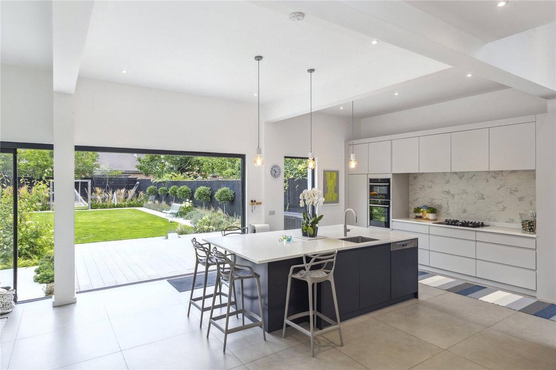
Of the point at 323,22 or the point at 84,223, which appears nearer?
the point at 323,22

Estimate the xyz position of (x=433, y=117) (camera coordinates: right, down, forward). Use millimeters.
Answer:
(2803, -1208, 5895)

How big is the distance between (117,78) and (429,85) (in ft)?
14.5

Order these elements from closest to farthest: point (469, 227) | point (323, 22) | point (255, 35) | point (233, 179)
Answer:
point (323, 22) < point (255, 35) < point (469, 227) < point (233, 179)

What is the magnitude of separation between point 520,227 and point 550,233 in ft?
2.75

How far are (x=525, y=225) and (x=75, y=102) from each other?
6402mm

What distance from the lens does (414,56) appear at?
360 centimetres

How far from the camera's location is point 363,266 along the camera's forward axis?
3.71 metres

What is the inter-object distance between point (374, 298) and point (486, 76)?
2702 mm

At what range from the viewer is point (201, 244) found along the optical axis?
3.54 m

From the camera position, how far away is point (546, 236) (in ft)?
13.5

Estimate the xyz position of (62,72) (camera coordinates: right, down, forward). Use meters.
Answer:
(-2.18, -1.13, 3.31)

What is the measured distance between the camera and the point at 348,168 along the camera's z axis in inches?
281

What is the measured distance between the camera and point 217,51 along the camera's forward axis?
362 cm

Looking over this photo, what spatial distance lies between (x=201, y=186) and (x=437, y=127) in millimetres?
4287

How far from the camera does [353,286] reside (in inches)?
143

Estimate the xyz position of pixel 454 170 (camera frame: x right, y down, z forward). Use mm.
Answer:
(2817, -229, 5215)

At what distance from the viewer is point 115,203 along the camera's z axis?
4949 millimetres

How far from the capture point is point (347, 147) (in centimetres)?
712

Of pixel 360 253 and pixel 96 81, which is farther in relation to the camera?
pixel 96 81

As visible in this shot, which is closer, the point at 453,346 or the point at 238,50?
the point at 453,346

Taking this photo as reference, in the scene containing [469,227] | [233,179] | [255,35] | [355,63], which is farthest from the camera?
[233,179]

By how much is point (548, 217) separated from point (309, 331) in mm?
3361
